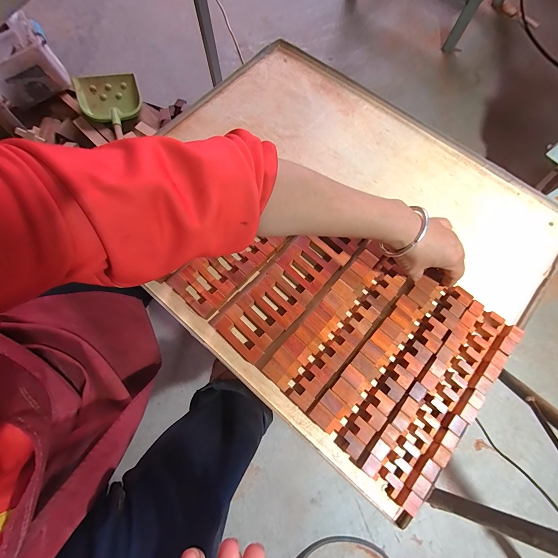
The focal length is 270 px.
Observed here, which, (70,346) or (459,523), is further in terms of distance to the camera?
(459,523)

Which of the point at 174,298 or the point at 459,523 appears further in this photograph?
the point at 459,523

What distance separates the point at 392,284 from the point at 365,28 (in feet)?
5.654

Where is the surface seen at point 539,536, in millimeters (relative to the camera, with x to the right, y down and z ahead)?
(427, 422, 450)

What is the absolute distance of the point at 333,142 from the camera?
531mm

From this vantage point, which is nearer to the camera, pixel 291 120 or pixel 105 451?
pixel 105 451

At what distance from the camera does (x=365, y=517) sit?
2.704ft

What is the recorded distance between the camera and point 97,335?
493mm

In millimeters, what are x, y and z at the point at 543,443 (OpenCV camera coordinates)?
(870, 542, 904)

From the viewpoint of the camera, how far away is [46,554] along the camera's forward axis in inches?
8.91

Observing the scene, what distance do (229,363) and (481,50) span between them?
6.635ft

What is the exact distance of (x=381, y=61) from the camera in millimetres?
1398

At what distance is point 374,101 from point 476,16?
5.440 feet

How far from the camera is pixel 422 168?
0.514 m

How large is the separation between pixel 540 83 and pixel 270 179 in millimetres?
1668

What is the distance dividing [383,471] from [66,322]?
54.2 cm

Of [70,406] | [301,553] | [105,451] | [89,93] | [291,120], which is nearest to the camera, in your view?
[105,451]

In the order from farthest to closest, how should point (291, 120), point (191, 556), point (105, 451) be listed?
point (291, 120) → point (105, 451) → point (191, 556)

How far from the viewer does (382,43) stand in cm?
143.4

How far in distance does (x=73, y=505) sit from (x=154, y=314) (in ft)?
2.725

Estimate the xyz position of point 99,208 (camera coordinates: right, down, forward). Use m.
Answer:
(-0.115, -0.045, 0.176)

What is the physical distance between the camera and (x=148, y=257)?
23.0 cm

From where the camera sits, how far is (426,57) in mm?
1413
